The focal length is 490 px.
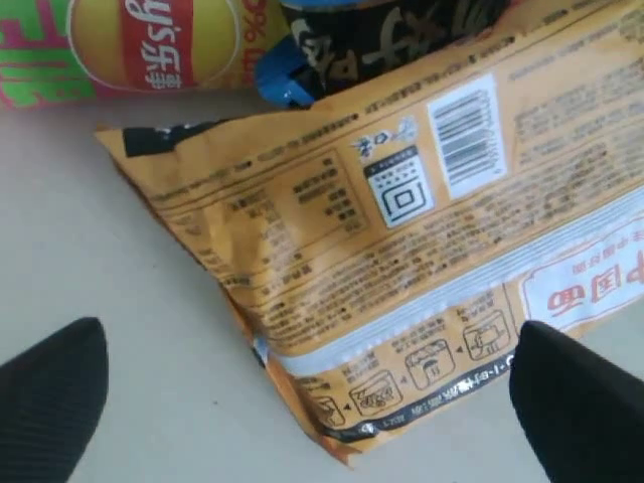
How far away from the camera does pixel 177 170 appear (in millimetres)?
118

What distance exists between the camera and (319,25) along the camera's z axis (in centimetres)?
13.6

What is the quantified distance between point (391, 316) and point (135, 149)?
0.09 meters

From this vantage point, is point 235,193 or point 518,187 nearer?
point 235,193

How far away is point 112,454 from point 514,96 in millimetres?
175

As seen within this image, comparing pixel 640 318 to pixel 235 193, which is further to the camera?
pixel 640 318

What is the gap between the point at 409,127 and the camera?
123 mm

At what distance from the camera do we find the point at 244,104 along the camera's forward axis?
21.4 centimetres

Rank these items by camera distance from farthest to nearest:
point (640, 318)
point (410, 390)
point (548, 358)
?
1. point (640, 318)
2. point (410, 390)
3. point (548, 358)

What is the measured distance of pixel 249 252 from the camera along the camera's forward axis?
0.420 ft

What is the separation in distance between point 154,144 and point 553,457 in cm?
11.1

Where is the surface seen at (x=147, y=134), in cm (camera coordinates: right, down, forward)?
(-4.1, -2.0, 11.9)

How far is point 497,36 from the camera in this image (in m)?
0.12

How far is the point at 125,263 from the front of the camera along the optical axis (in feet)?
0.62

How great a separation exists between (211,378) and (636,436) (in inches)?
5.74

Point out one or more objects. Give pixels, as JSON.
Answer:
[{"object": "orange bag", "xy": [403, 231]}]

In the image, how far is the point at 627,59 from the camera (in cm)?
13.3

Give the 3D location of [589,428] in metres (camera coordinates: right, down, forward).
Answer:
(0.050, 0.039, 0.093)
